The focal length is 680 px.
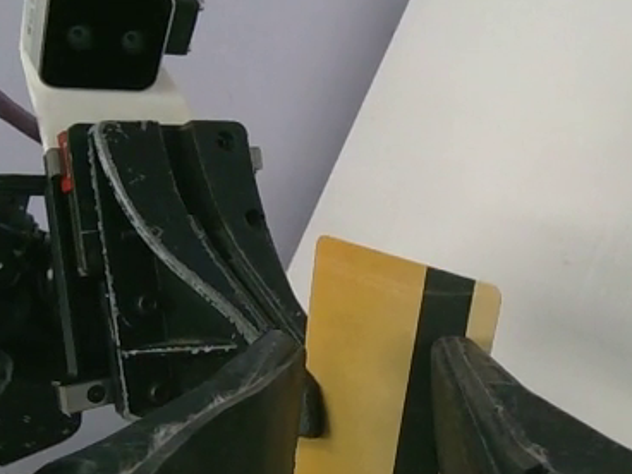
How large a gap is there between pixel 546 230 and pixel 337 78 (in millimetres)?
427

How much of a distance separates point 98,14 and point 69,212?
0.066 m

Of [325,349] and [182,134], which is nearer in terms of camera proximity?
[325,349]

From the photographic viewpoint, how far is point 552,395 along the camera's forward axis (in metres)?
0.392

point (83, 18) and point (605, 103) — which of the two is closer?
point (83, 18)

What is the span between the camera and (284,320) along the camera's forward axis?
0.600ft

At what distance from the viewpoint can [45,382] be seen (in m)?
0.304

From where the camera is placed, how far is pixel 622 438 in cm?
34.5

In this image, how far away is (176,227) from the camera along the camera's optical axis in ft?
0.662

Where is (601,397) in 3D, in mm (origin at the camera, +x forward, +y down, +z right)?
(364, 91, 161)

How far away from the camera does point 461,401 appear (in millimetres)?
105

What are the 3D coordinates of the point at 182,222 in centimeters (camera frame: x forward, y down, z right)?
(20.4, -0.4, -3.8)

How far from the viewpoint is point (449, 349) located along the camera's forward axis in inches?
5.00

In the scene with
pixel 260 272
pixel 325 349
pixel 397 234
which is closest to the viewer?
pixel 325 349

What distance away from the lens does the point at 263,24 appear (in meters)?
0.757

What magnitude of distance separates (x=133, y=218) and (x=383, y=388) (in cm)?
9.5

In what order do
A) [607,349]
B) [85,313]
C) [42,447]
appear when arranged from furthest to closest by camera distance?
[607,349], [42,447], [85,313]

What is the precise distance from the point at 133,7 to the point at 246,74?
53.6cm

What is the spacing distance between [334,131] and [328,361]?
0.679 metres

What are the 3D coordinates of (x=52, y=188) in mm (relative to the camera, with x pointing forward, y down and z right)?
(220, -15, -82)

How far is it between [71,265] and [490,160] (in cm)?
37.3

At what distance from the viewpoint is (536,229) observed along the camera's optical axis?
17.75 inches

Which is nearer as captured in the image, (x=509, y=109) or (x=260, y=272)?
(x=260, y=272)
